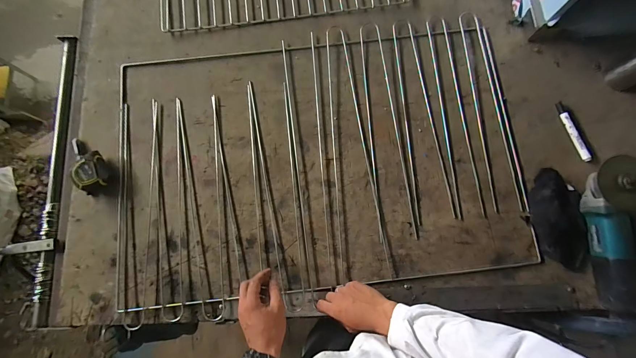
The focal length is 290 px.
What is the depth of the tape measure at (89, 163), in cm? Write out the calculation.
Opposite edges: (74, 138), (94, 195)
True span across the view ≈ 13.0 cm
Span in the image = sqrt((94 - 74)^2 + (195 - 138)^2) = 60 px
Depth = focal length * true span / span in the image = 290 * 13.0 / 60 = 62.8 cm
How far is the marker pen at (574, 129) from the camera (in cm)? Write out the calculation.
Opposite edges: (558, 102), (590, 162)
True span across the view ≈ 14.9 cm
Span in the image = sqrt((590 - 558)^2 + (162 - 102)^2) = 68 px
Depth = focal length * true span / span in the image = 290 * 14.9 / 68 = 63.5 cm
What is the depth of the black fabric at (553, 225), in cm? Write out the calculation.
Opposite edges: (549, 167), (565, 268)
True span across the view ≈ 20.9 cm
Span in the image = sqrt((565 - 549)^2 + (268 - 167)^2) = 102 px
Depth = focal length * true span / span in the image = 290 * 20.9 / 102 = 59.4 cm
